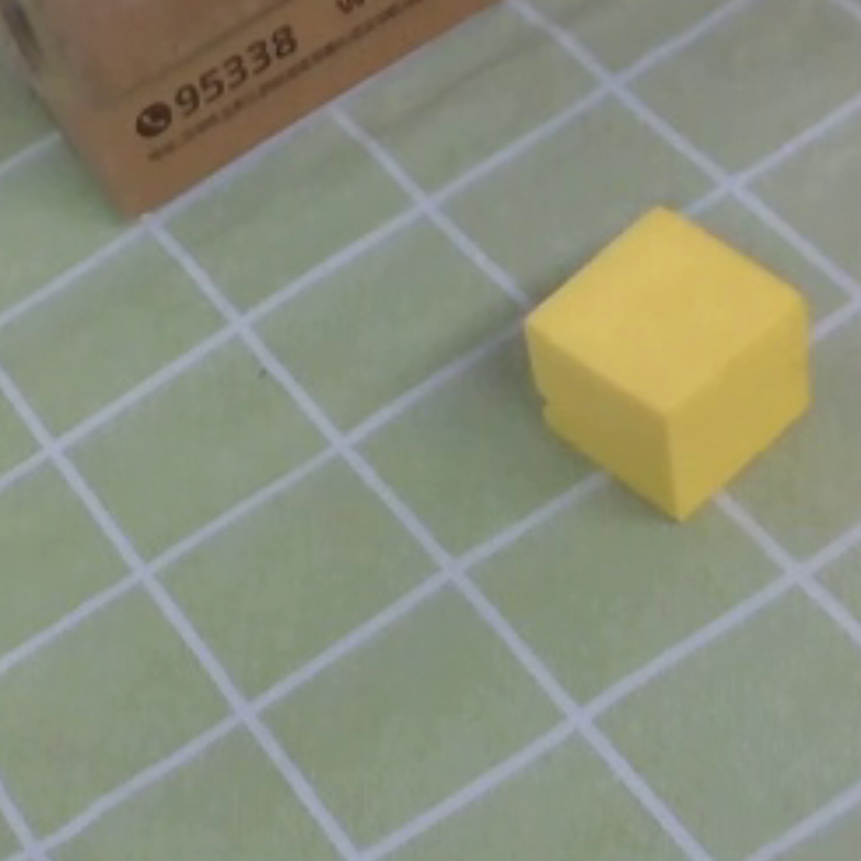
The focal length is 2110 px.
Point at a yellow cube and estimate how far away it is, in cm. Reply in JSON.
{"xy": [666, 358], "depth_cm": 38.1}
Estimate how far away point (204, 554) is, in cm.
42.8
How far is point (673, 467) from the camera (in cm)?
38.8
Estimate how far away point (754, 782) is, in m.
0.373
